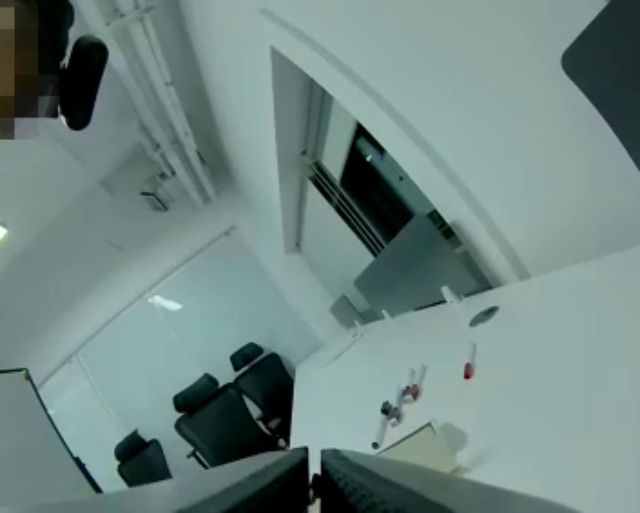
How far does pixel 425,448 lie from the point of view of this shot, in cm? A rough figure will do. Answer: The camera is 19 cm from pixel 425,448.
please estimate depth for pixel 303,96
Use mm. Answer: Somewhere near 1227 mm.
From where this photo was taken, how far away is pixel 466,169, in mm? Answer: Maybe 601 mm.
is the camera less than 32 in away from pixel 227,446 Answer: No.
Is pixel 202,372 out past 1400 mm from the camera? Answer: Yes.
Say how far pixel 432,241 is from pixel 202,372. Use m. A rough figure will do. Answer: Estimated: 2.66 m.
